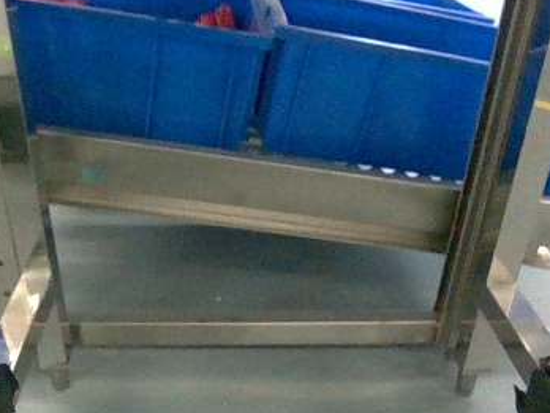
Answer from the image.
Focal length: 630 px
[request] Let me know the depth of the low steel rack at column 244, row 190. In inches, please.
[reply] The low steel rack at column 244, row 190 sits about 33.7 in away.
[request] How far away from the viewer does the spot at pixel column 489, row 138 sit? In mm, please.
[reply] Approximately 793 mm.
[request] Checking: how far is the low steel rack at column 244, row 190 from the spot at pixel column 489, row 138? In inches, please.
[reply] About 12.2 in apart.
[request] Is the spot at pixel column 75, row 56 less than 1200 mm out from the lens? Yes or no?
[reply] yes
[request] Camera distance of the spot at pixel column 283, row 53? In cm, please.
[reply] About 82.3 cm from the camera.
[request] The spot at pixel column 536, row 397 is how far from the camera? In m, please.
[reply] Somewhere near 0.097 m.
